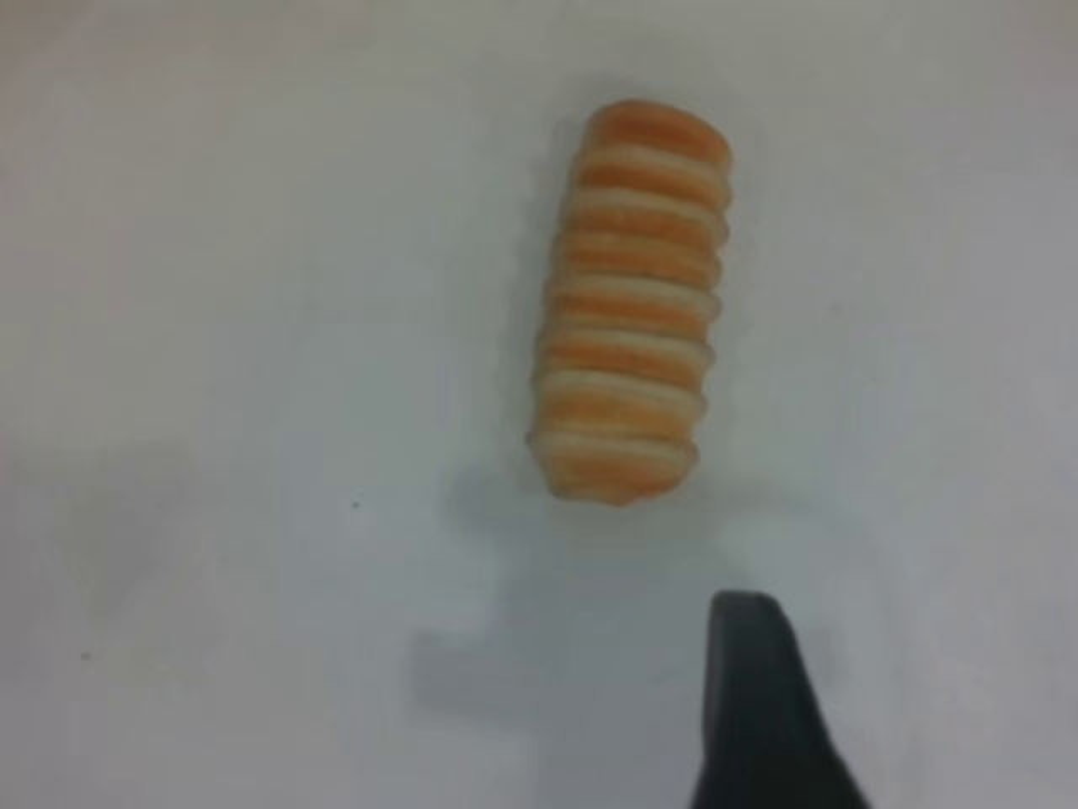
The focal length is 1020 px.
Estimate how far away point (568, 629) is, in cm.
37.8
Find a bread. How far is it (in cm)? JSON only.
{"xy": [624, 354], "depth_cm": 35.0}
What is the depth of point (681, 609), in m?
0.384
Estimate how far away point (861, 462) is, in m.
0.398
